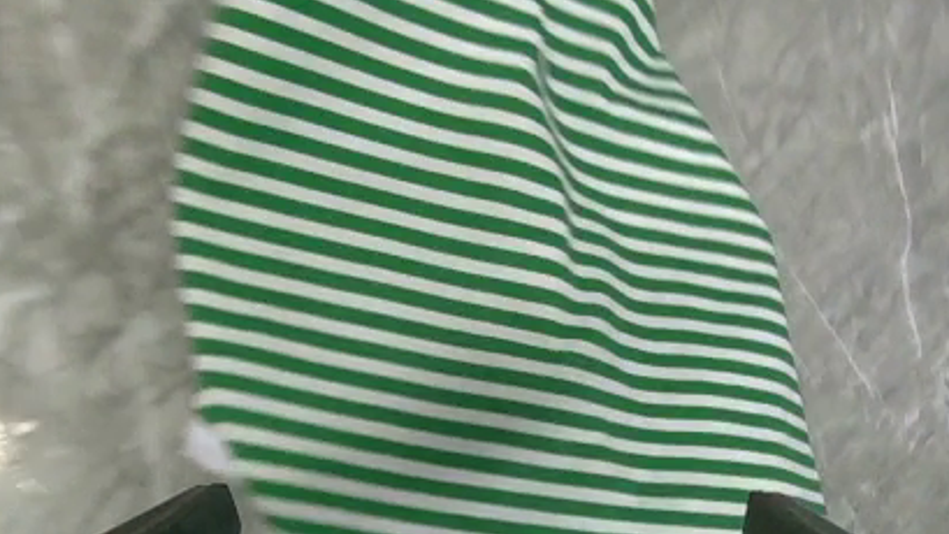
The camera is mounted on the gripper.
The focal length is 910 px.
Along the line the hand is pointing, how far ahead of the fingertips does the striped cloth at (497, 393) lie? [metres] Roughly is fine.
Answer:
0.10 metres forward.
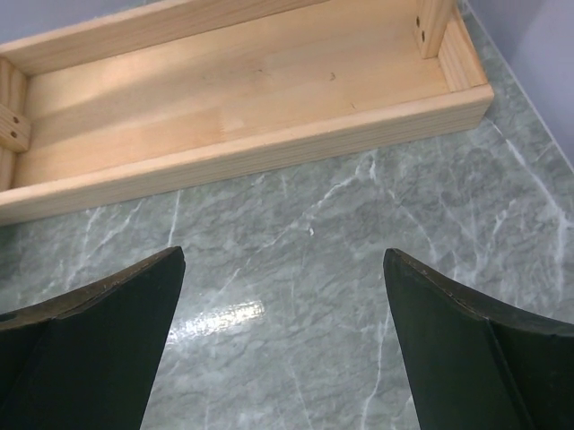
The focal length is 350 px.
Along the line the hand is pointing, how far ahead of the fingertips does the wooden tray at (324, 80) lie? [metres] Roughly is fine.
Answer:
0.30 metres forward.
